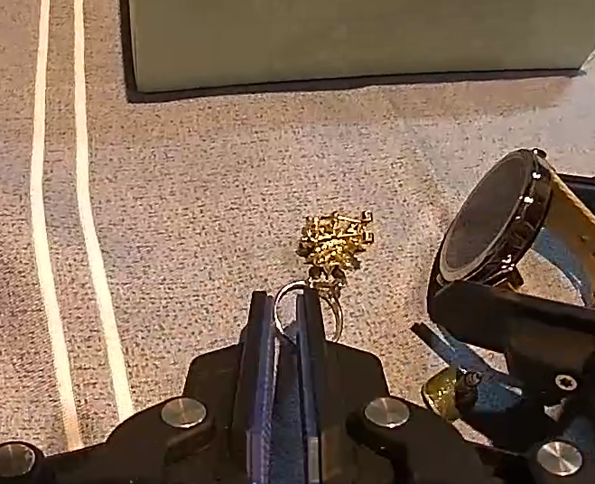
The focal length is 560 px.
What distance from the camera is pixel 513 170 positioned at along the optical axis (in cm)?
13.8

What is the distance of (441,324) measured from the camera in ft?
0.446

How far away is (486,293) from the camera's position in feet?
0.409

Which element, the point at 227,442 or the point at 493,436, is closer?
the point at 227,442

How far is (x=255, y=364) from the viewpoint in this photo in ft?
0.318

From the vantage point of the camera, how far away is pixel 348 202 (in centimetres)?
16.3

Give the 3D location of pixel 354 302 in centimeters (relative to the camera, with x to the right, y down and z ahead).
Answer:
(1.5, 1.6, 14.7)

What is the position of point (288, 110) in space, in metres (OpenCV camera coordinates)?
(-0.003, -0.043, 0.178)

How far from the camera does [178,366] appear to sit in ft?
0.423

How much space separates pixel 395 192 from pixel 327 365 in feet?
0.275

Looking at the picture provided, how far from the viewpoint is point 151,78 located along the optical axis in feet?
0.552

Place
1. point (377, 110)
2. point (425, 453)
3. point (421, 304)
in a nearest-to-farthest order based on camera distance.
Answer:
point (425, 453), point (421, 304), point (377, 110)

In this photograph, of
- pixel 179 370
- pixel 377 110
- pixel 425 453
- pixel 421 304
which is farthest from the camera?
pixel 377 110

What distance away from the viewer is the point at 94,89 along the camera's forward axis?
16.8cm

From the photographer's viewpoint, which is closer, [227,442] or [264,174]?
[227,442]

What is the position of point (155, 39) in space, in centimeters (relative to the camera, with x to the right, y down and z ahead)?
(-4.3, -6.0, 15.4)

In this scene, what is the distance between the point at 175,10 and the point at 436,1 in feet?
0.281

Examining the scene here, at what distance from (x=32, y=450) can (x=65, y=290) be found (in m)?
0.065

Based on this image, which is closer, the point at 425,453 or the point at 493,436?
the point at 425,453

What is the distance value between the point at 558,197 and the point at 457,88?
0.078m

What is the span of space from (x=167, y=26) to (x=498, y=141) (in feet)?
0.394

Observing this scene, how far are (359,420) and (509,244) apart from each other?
0.066 m

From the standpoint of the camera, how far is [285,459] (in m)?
0.122
